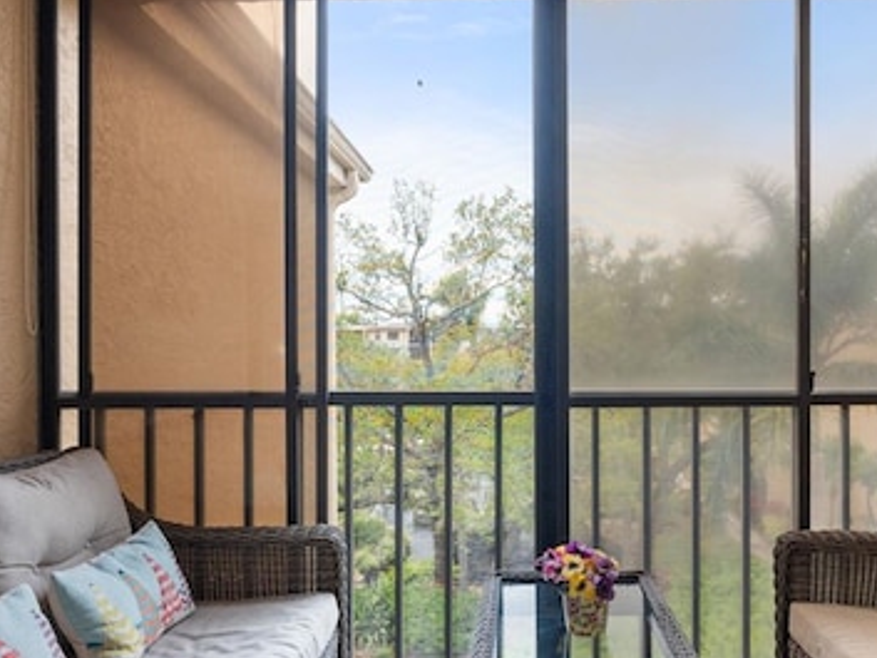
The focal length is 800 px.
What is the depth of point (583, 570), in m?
2.051
